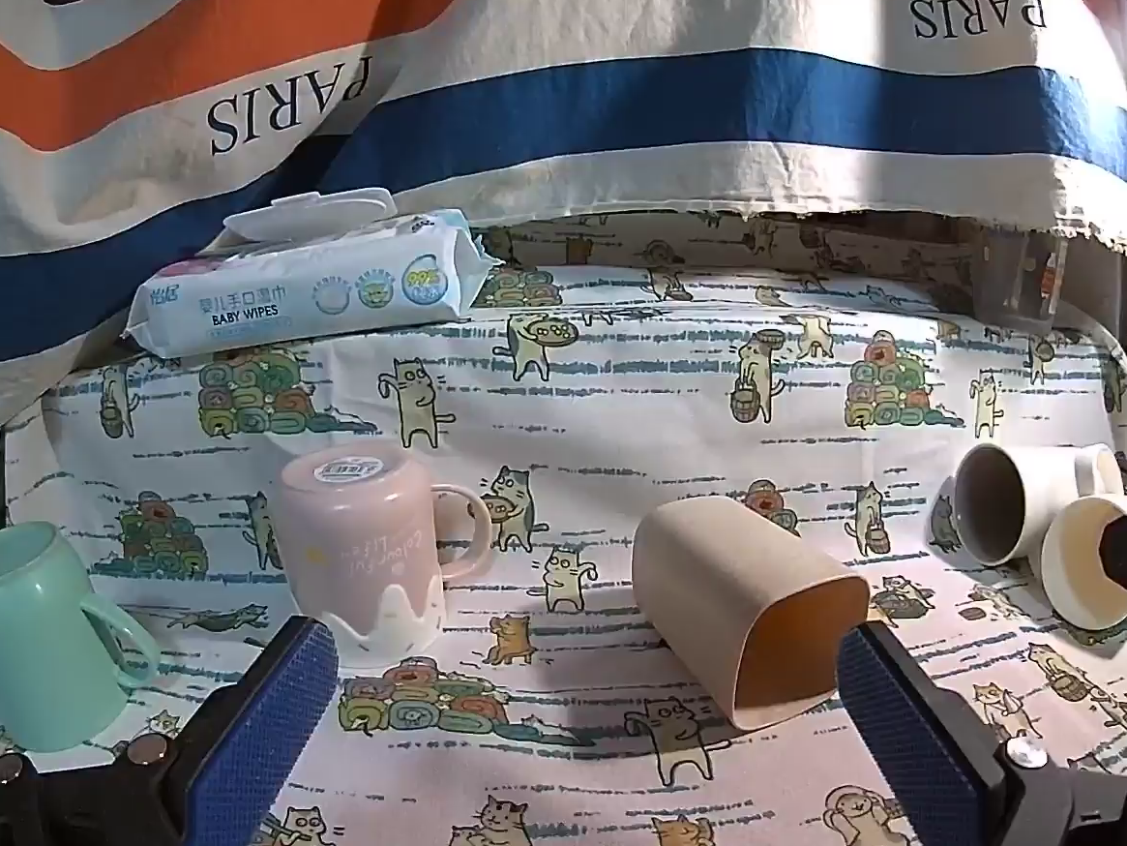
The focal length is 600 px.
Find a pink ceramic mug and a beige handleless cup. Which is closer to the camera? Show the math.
Pink ceramic mug: pixel (351, 508), depth ≈ 24.4 cm
Beige handleless cup: pixel (749, 605), depth ≈ 20.9 cm
Comparison: 20.9 < 24.4
Closer to the camera: beige handleless cup
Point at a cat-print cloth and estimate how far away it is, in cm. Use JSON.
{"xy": [523, 845], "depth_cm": 17.1}
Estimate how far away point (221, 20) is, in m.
0.213
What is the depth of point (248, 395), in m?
0.300
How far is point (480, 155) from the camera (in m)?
0.345
